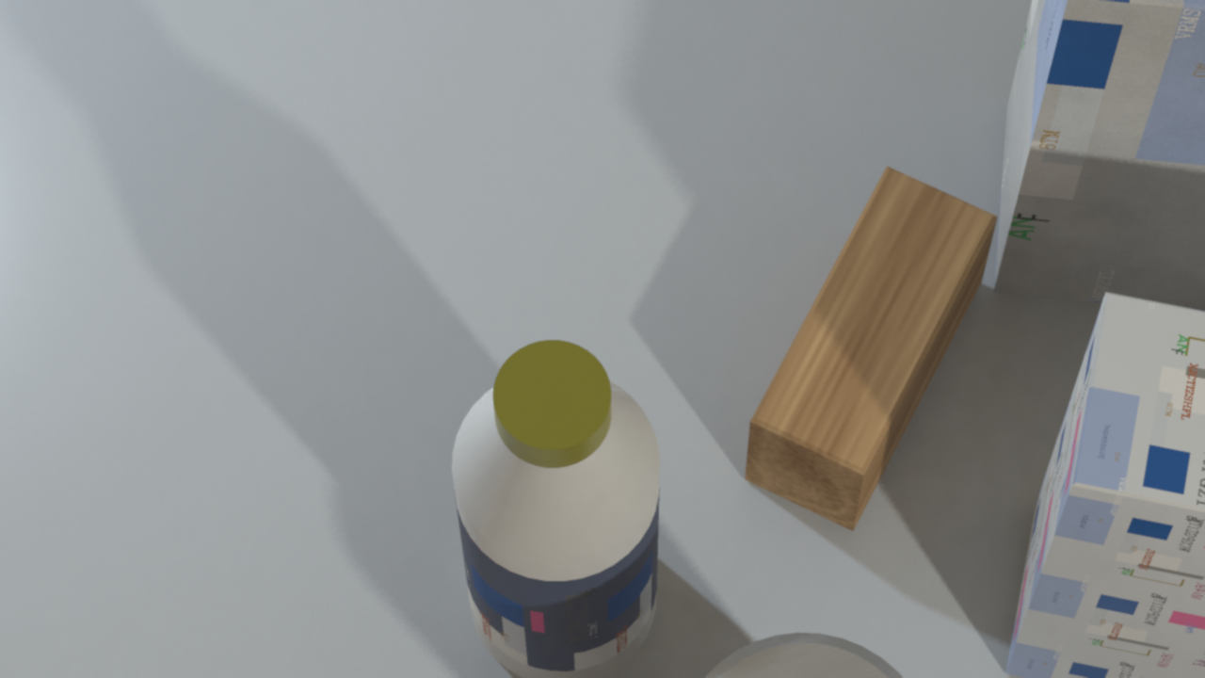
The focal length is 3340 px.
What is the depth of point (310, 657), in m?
0.984
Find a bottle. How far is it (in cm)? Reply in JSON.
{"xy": [558, 515], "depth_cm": 86.5}
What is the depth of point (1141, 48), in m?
0.875
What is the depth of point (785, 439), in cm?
95.8
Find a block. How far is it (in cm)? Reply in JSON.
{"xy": [869, 347], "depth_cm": 96.7}
